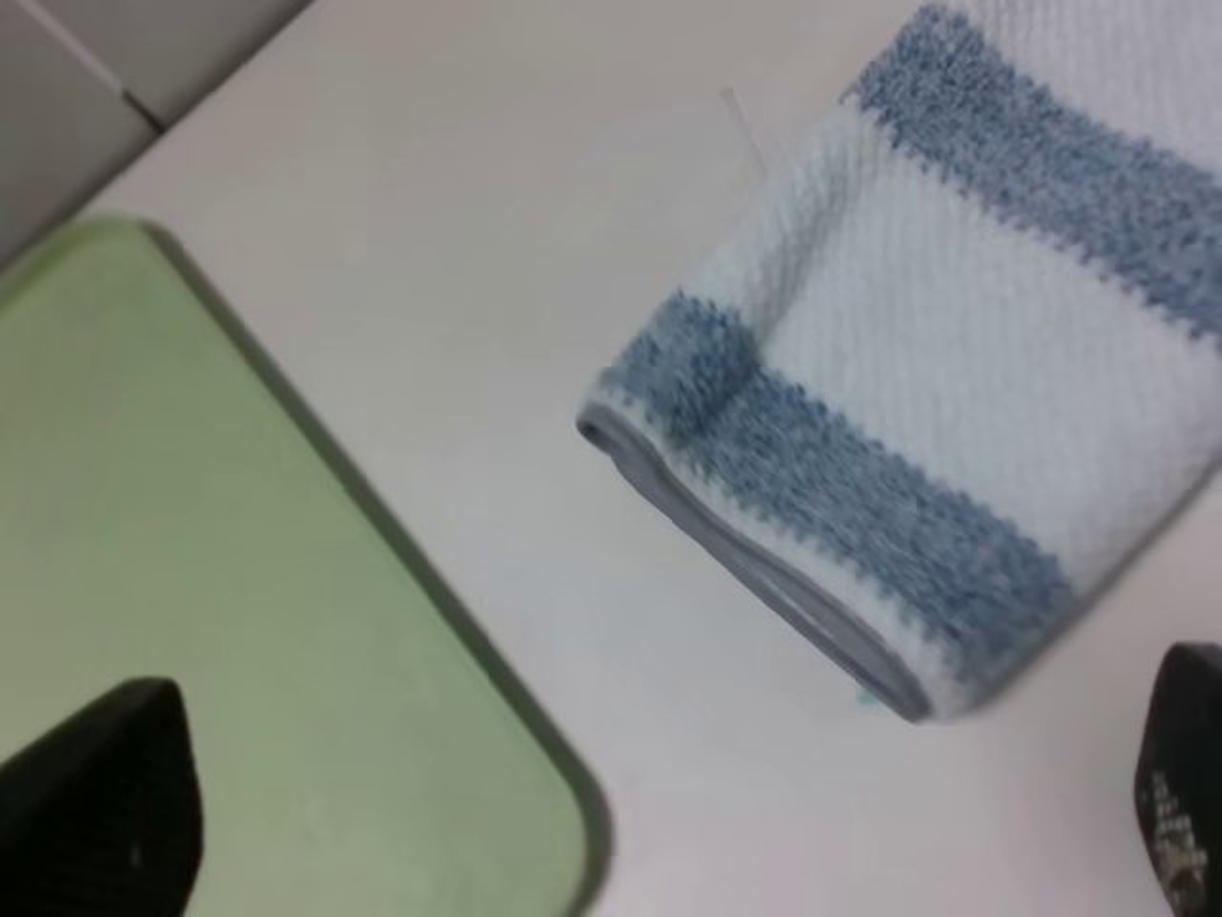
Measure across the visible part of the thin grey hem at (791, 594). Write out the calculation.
True span ≈ 14.5 cm
Endpoints: (580, 415), (930, 711)
Apparent span = √((930 − 580)² + (711 − 415)²) = 458 px
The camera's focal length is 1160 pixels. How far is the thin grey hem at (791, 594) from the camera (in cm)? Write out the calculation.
Distance from the camera = focal length × true span / apparent span = 1160 × 14.5 / 458 = 36.7 cm
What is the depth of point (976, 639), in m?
0.341
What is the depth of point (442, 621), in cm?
42.7
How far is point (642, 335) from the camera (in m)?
0.399
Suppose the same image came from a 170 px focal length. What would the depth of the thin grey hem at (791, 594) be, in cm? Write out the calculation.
Distance from the camera = focal length × true span / apparent span = 170 × 14.5 / 458 = 5.4 cm
